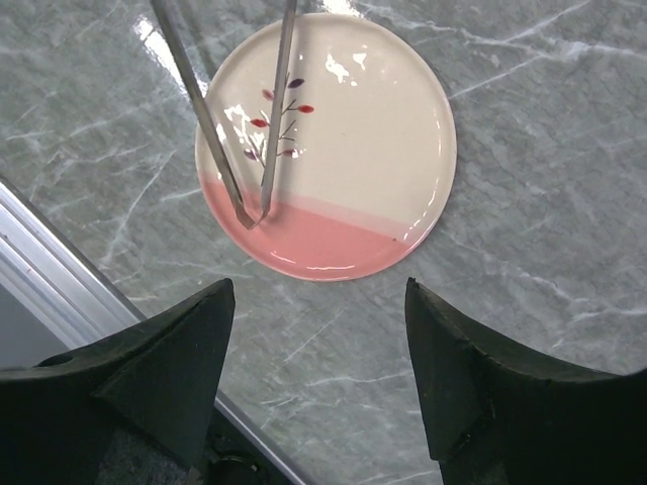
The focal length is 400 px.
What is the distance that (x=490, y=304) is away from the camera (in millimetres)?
350

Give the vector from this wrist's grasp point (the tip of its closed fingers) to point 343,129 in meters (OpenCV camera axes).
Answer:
(0.015, -0.106, 0.165)

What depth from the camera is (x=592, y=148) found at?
0.303m

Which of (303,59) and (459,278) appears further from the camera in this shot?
(459,278)

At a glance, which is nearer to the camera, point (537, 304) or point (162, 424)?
point (162, 424)

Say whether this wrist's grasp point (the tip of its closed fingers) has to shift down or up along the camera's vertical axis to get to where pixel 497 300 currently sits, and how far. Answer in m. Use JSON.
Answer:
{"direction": "down", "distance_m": 0.035}

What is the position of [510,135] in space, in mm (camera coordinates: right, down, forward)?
(139, -81, 308)

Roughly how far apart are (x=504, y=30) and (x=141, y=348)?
12.47 inches

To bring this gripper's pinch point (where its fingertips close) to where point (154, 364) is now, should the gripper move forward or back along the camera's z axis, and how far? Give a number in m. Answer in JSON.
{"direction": "back", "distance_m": 0.064}

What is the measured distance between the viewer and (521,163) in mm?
313

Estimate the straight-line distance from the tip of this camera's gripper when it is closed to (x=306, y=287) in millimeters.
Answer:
219

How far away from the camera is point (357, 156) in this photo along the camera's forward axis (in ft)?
1.045

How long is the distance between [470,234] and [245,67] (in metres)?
0.227

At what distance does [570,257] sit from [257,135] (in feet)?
0.913

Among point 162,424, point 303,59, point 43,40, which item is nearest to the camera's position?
point 162,424

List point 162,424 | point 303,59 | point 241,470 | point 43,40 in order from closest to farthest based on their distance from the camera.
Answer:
point 162,424 < point 303,59 < point 43,40 < point 241,470

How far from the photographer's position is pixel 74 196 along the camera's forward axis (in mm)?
369

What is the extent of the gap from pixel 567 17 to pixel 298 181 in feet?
0.754

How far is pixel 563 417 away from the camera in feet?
0.163

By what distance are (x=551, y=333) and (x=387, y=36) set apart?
0.937 feet

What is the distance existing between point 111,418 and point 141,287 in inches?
13.83

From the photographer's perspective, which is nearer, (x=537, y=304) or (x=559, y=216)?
(x=559, y=216)

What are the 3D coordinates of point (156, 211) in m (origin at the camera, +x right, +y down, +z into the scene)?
(-0.160, -0.026, 0.363)

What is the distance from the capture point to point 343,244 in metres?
0.341

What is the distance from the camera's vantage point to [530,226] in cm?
32.6

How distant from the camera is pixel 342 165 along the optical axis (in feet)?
1.057

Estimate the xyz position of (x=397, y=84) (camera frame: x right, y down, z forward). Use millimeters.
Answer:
(50, -118, 299)
